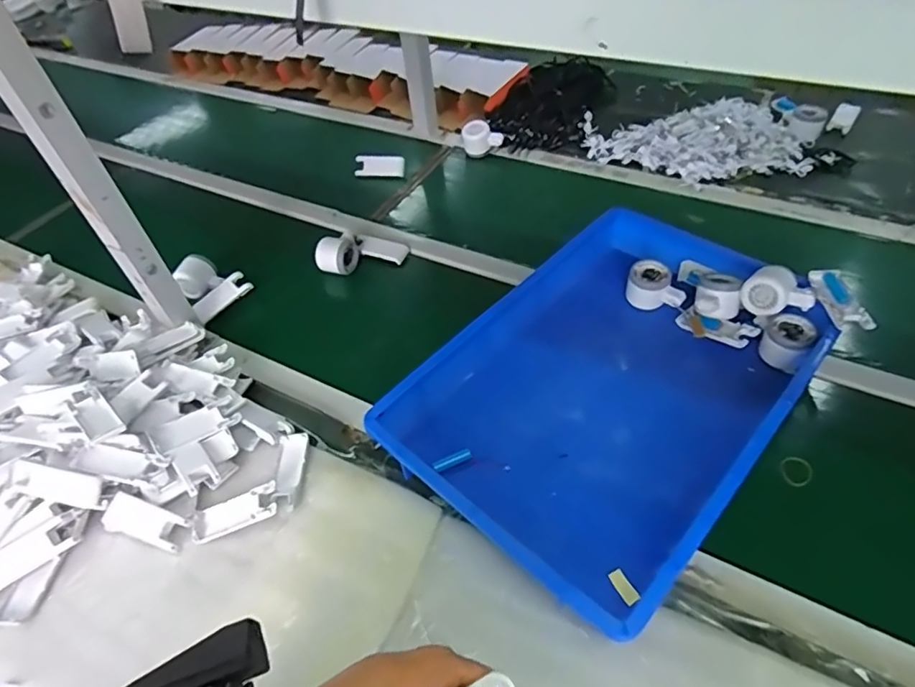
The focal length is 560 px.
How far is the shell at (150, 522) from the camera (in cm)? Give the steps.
Endpoints: (101, 518), (178, 547)
Physical size ≈ 9.7 cm
Size in pixels = √((178 - 101)² + (547 - 518)²) = 82 px
Depth = focal length · physical size / size in pixels = 560 · 9.7 / 82 = 66.2 cm
